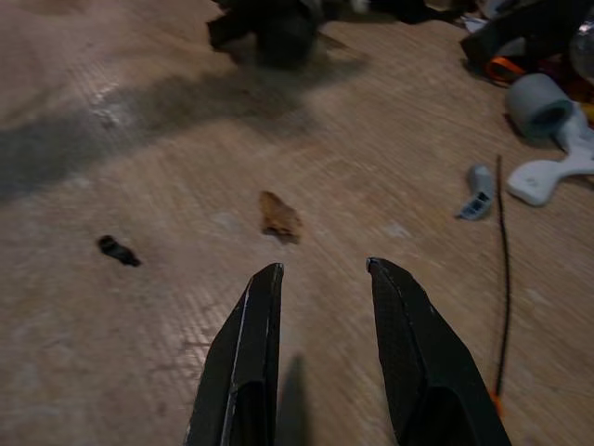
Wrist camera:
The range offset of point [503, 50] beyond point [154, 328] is 154 mm.
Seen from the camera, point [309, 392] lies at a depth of 130 mm.
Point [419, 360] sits 70 mm from the camera.
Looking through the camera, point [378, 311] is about 98 mm away.
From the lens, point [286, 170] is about 211 mm away.
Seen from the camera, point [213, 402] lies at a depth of 64 mm.
